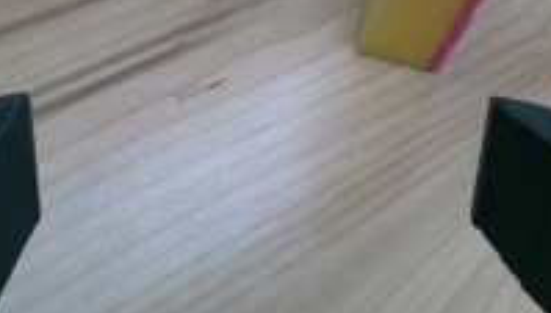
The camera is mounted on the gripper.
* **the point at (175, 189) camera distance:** 17.1 cm
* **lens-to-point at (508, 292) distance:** 17.8 cm
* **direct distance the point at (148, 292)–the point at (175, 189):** 3.1 cm
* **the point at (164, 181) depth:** 17.1 cm
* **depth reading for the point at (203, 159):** 17.8 cm
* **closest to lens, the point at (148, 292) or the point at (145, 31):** the point at (148, 292)
